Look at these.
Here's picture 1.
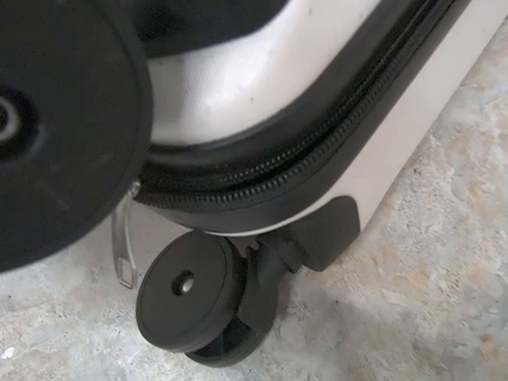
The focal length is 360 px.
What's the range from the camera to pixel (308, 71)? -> ~10.1 cm.
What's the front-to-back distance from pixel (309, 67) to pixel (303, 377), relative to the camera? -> ~7.5 cm.
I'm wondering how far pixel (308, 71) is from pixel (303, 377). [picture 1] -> ~14.2 cm.
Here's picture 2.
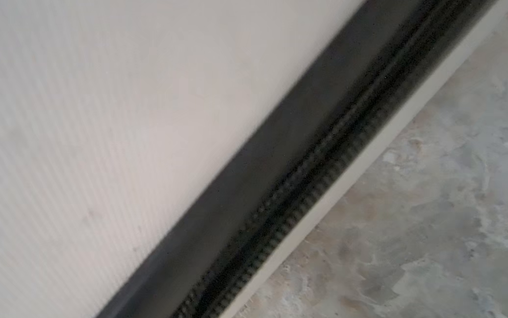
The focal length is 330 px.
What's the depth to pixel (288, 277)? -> ~18.1 cm.
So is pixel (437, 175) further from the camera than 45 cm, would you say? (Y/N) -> N.
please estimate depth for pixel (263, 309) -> ~17.6 cm.
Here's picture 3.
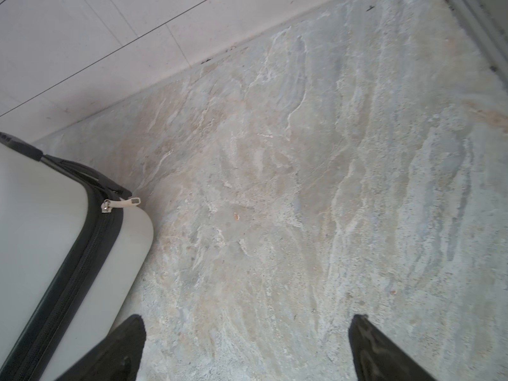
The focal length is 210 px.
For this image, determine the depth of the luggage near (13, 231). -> ~17.6 cm.
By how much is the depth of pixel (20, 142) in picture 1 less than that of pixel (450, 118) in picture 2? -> 13.3 cm.
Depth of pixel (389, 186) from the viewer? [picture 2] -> ~19.4 cm.
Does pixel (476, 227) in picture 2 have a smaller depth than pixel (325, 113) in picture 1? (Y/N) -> N.
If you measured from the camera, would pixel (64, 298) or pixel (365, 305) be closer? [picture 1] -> Pixel (365, 305).
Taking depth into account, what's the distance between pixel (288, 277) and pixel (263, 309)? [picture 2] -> ~2.1 cm.
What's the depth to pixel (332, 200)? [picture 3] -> ~28.1 cm.
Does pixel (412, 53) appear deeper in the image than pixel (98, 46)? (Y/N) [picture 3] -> N.
